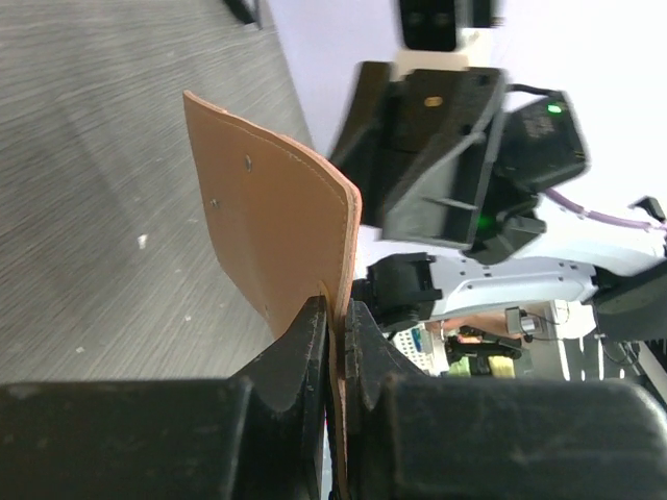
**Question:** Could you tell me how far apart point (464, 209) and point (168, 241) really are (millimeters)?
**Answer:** 195 mm

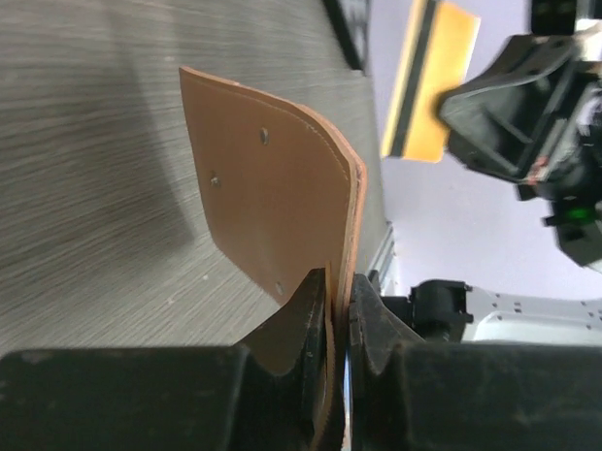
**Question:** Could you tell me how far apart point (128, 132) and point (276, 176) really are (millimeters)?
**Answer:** 94 mm

